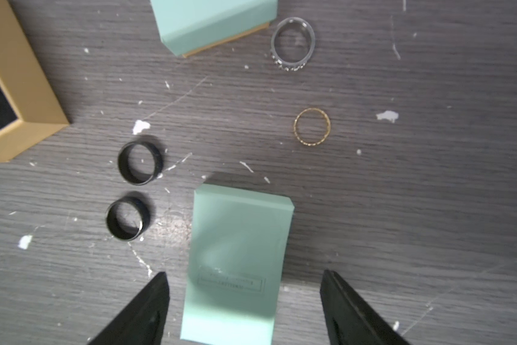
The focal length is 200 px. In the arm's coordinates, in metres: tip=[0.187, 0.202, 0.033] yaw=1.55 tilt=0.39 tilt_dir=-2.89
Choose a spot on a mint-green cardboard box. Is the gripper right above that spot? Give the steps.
Mint-green cardboard box: at (241, 223)
Where the gripper would land: (253, 276)
Offset right in the image ≈ -0.005 m
Offset up in the image ≈ 0.024 m
Image right, in the arm's axes = (cos(yaw), sin(yaw)) = (cos(1.55), sin(1.55)) = (0.021, 1.000)
Image up, in the arm's axes = (-sin(yaw), cos(yaw)) = (-1.000, 0.021)
Move = offset right * image right + offset up * image up = -0.005 * (0.021, 1.000) + 0.024 * (-1.000, 0.021) = (-0.024, -0.004) m
Goal = tip + move = (0.187, 0.202) + (-0.024, -0.004) = (0.163, 0.198) m
Distance to move = sqrt((-0.024)^2 + (-0.004)^2) = 0.024 m
Lined up (within 0.02 m)? 0.024 >= 0.02, so no
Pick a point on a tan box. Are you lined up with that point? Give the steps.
Tan box: at (9, 57)
Where the gripper would land: (253, 276)
Offset right in the image ≈ -0.126 m
Offset up in the image ≈ 0.099 m
Image right, in the arm's axes = (cos(yaw), sin(yaw)) = (cos(1.55), sin(1.55)) = (0.021, 1.000)
Image up, in the arm's axes = (-sin(yaw), cos(yaw)) = (-1.000, 0.021)
Move = offset right * image right + offset up * image up = -0.126 * (0.021, 1.000) + 0.099 * (-1.000, 0.021) = (-0.102, -0.124) m
Goal = tip + move = (0.187, 0.202) + (-0.102, -0.124) = (0.085, 0.078) m
Distance to move = sqrt((-0.102)^2 + (-0.124)^2) = 0.161 m
Lined up (within 0.02 m)? 0.161 >= 0.02, so no
